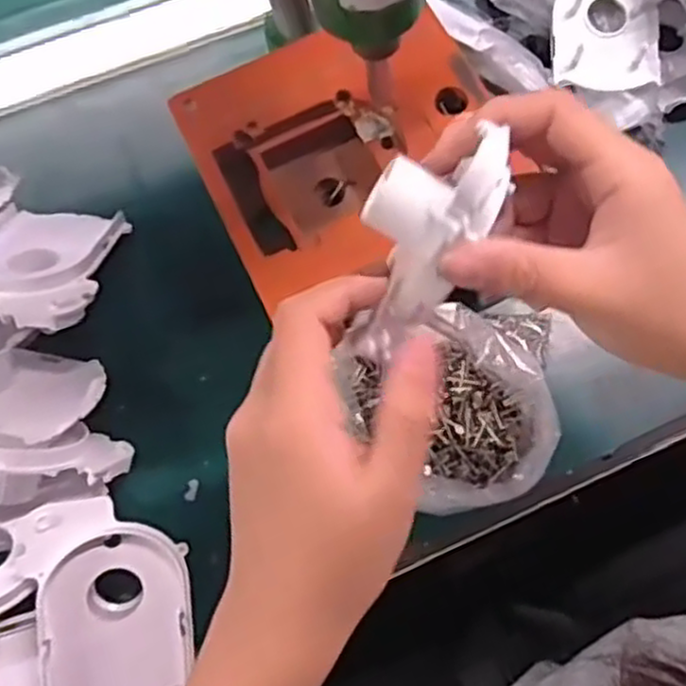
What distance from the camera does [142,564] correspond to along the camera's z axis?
1.242 ft

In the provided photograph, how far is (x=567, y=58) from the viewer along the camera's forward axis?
1.357ft

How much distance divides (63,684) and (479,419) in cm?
22.4

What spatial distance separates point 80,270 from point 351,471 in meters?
0.23

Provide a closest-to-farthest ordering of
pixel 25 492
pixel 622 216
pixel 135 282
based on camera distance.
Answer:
pixel 622 216
pixel 25 492
pixel 135 282

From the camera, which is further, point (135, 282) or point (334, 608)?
point (135, 282)

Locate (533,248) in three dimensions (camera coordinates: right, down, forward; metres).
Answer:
(0.062, -0.031, 0.231)

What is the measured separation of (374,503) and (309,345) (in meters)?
0.06

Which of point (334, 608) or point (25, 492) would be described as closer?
point (334, 608)

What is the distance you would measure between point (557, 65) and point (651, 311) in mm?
241

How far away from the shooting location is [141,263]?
0.46m

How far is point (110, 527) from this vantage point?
37.1 cm

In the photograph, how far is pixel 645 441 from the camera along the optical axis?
1.227 feet

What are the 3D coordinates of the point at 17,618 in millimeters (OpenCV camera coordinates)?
(-147, 125, 383)

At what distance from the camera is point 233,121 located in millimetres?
393

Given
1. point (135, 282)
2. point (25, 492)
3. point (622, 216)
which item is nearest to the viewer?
point (622, 216)

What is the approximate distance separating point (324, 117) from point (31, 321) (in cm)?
17.7

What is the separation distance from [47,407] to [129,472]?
0.173ft

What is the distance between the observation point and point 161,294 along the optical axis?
0.45 m

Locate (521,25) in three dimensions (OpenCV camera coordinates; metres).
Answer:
(0.115, -0.206, 0.449)

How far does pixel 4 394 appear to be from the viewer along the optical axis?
402 millimetres

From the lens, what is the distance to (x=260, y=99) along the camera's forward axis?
39.2 centimetres

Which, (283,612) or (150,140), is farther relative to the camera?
(150,140)
